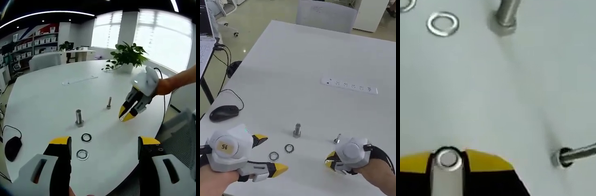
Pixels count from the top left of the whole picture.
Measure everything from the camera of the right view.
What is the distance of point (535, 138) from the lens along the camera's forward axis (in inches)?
7.10

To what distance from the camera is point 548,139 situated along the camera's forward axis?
184 millimetres

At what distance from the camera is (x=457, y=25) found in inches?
8.04

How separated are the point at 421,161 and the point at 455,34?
0.487ft

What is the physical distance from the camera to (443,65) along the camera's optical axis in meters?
0.183

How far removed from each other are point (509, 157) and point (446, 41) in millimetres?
130

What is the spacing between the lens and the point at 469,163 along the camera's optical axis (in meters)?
0.100

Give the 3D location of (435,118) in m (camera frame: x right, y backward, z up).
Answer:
(-0.052, -0.163, -0.018)

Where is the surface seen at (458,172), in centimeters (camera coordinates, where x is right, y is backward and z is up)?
(-2.9, -15.3, -6.1)

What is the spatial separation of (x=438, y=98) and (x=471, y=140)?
4.7 centimetres

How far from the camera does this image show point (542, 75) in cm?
20.8

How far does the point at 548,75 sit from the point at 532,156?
0.281 feet

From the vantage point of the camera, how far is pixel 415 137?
153mm

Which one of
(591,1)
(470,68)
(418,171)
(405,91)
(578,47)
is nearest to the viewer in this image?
(418,171)

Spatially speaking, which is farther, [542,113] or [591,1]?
[591,1]

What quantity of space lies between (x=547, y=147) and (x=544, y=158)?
11mm

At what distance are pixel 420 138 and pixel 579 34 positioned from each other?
0.235 meters

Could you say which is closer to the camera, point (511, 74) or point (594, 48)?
point (511, 74)

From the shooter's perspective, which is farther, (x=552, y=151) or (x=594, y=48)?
(x=594, y=48)

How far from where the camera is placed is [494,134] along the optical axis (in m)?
0.172

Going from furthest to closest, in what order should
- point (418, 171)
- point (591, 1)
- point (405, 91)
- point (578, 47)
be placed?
1. point (591, 1)
2. point (578, 47)
3. point (405, 91)
4. point (418, 171)

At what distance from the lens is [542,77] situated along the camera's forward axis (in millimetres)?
207

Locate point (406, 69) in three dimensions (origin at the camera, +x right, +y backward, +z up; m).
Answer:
(-0.086, -0.172, 0.026)
